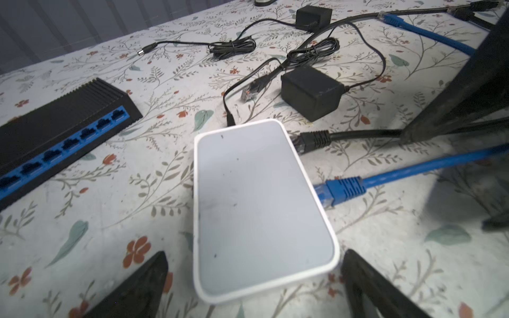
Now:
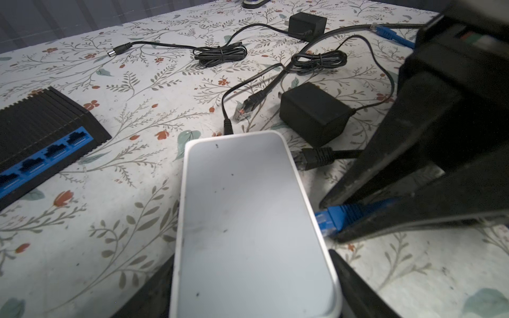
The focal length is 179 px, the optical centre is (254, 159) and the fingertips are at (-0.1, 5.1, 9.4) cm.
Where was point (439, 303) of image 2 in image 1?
[405, 234]
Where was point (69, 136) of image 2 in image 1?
[112, 112]
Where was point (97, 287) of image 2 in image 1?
[136, 215]
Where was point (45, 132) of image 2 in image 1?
[96, 109]
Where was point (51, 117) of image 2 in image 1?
[99, 99]
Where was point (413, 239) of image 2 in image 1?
[390, 189]
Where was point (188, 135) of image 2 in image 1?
[203, 114]
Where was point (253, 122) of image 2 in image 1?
[258, 102]
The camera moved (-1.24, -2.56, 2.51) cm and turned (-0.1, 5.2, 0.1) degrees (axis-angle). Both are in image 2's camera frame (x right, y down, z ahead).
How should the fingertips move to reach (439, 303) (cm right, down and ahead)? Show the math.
Same point in image 1: (405, 234)
Lens distortion: small
With the camera's turn undone = (405, 234) rotated by (0.1, -5.2, -0.1) degrees = (379, 228)
Parallax in y = 228 - 303 = -75 px
Pixels from centre = 228 - 159 = 69 px
Depth = (focal length * move down - pixels from centre * move ahead) / parallax = (179 * (-2.56) - 69 * 2.51) / (-75) = (-458.24 - 173.19) / (-75) = -631.43 / (-75) = 8.4 cm
Right of the camera: about 8.7 cm
Down from the camera: about 6.4 cm
From the fingertips = (right, down, depth) - fingertips = (8.7, 6.4, 8.4) - (-0.1, 5.1, 9.4) = (8.8, 1.3, -1.0) cm
Would the fingertips close on that exact spot? no
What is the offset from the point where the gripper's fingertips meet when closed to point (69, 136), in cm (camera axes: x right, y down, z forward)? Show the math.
Same point in image 1: (112, 112)
Lens distortion: small, but non-square pixels can throw off triangulation
Depth by eye: about 13.5 cm
Right of the camera = (x - centre x) * depth / focal length = (69 - 254) * 13.5 / 179 = -14.0 cm
Down from the camera = (y - centre y) * depth / focal length = (136 - 159) * 13.5 / 179 = -1.7 cm
From the fingertips = (right, down, depth) - fingertips = (-14.0, -1.7, 13.5) - (-0.1, 5.1, 9.4) = (-13.9, -6.8, 4.1) cm
Would the fingertips close on that exact spot? no
